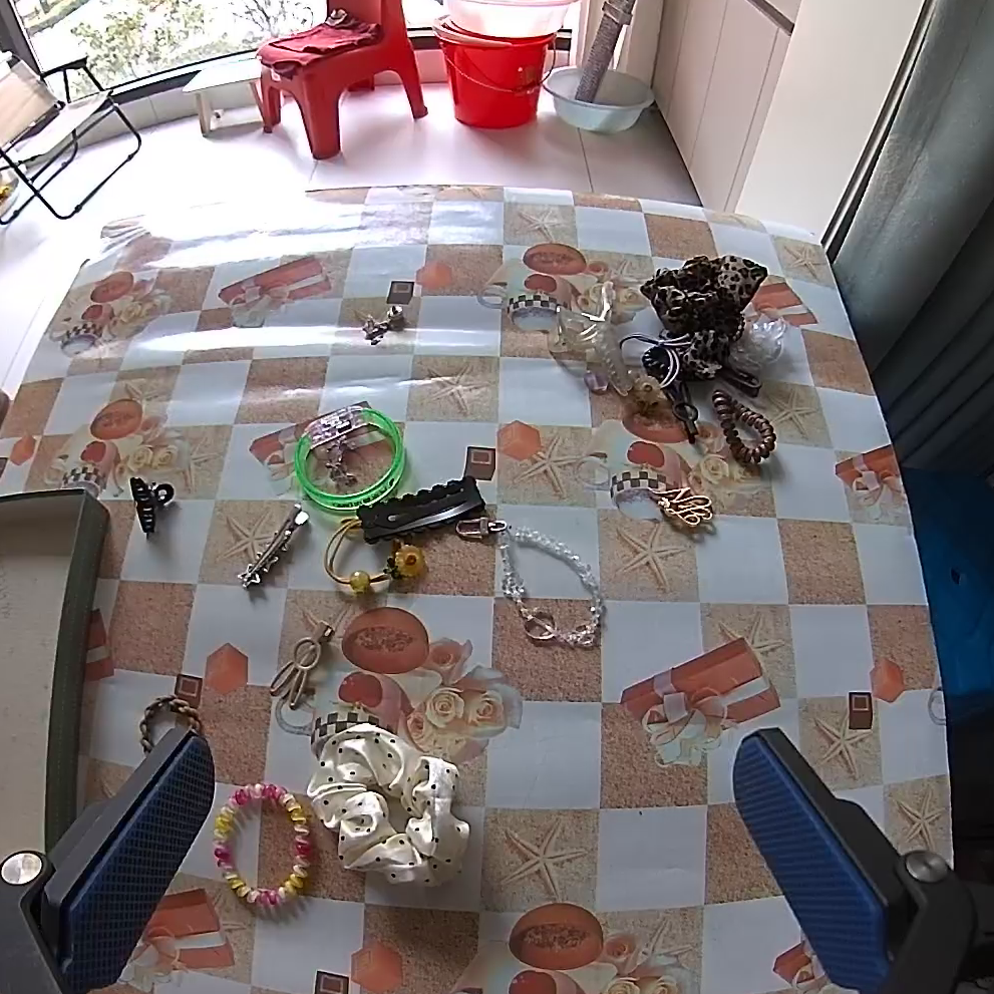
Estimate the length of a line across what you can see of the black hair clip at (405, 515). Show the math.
True span ≈ 7.9 cm
Endpoints: (361, 528), (479, 494)
Span in the image = √((479 - 361)² + (528 - 494)²) = 123 px
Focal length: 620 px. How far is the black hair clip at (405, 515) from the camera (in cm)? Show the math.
Distance = focal length · true span / span in the image = 620 · 7.9 / 123 = 39.8 cm
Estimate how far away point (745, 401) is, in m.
0.435
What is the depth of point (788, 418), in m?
0.430
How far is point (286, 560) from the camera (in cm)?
39.3
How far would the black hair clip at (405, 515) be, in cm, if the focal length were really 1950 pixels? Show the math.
Distance = focal length · true span / span in the image = 1950 · 7.9 / 123 = 125.2 cm
